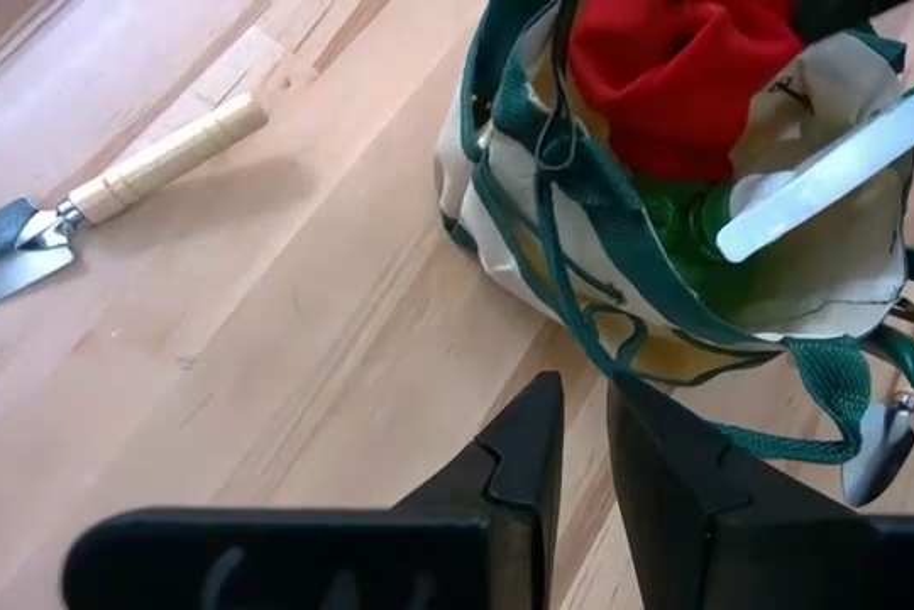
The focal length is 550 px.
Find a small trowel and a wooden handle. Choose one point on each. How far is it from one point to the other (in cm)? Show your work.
Small trowel: at (33, 231), depth ≈ 24.4 cm
Wooden handle: at (143, 175), depth ≈ 25.1 cm
Difference in the image plane ≈ 5.2 cm
Depth difference = 25.1 − 24.4 = 0.7 cm
Total distance = √(difference in the image plane² + depth difference²) = √(5.2² + 0.7²) = 5.2 cm
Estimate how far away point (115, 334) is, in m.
0.250
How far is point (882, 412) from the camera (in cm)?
35.9
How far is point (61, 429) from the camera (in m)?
0.238
